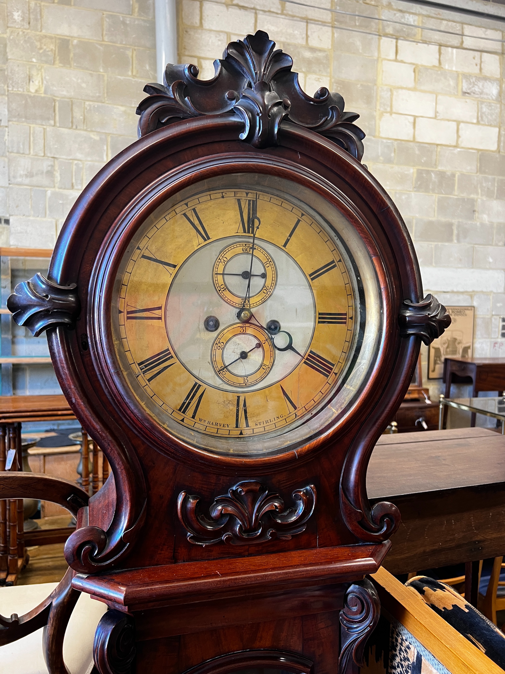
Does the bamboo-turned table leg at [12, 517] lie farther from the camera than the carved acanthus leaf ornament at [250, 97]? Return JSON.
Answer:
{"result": true}
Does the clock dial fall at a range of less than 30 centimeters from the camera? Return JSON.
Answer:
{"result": false}
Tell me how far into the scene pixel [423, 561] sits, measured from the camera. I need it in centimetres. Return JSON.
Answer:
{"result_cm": 101.3}
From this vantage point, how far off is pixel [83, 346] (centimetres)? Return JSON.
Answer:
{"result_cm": 70.5}
